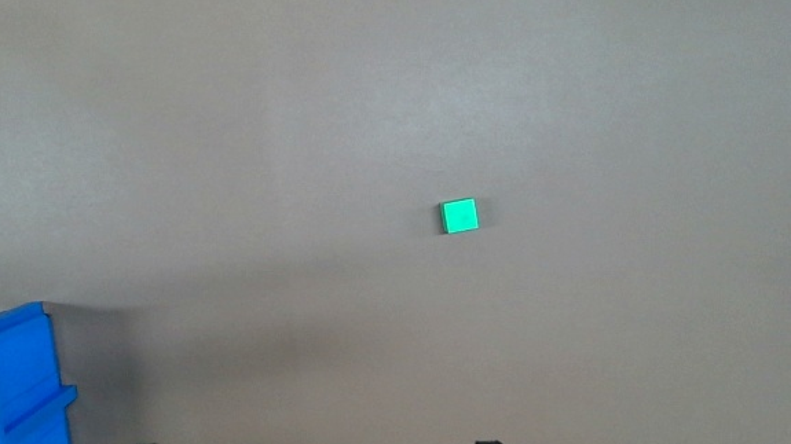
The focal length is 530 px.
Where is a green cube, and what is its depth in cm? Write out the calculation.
Location: (460, 217)
Endpoints: (441, 219), (477, 213)
Span in the image = √((477 − 441)² + (219 − 213)²) = 36 px
Physical span ≈ 4.3 cm
Depth = focal length × physical span / span in the image = 530 × 4.3 / 36 = 63.3 cm
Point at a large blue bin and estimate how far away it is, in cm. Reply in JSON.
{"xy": [29, 338], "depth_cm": 63.5}
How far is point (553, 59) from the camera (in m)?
0.617
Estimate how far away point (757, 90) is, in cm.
61.4
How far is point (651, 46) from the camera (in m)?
0.611
